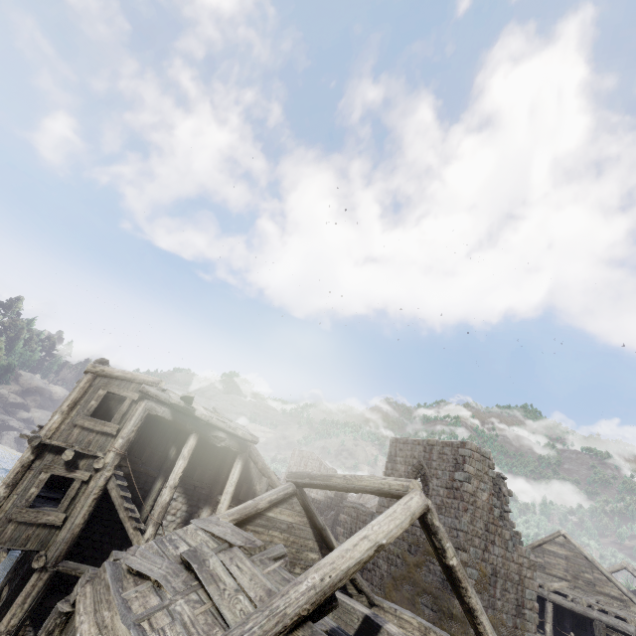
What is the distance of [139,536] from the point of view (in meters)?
10.9

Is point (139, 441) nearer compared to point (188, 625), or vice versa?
point (188, 625)

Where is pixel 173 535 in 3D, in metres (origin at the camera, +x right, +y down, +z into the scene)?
(-3.43, 5.15, 7.54)

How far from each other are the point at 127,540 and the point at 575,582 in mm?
27875

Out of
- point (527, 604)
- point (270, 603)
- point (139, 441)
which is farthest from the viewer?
point (527, 604)

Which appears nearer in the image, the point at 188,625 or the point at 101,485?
the point at 188,625

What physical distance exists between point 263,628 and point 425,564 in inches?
584

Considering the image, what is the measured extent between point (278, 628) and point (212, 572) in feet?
6.46

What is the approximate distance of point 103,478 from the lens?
10.7 m

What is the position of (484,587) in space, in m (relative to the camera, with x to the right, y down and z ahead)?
(7.53, 12.20, 14.38)

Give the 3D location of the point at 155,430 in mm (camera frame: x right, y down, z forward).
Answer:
(-7057, 4899, 13812)

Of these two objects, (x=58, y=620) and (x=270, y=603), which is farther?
(x=58, y=620)

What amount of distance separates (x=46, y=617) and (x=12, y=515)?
14.4ft

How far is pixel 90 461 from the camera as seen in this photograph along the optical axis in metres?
10.8

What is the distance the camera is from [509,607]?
582 inches

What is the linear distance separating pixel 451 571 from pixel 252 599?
453 cm

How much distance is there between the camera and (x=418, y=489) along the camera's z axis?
709 centimetres

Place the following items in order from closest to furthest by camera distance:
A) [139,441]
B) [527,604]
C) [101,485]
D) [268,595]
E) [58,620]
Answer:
[268,595] < [58,620] < [101,485] < [139,441] < [527,604]

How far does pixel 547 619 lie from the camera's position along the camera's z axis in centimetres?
1962

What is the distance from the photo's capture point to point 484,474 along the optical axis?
16.4 m

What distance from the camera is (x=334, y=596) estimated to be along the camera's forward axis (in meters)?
5.04

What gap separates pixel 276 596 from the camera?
4445mm

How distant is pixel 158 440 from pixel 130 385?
3.32 meters
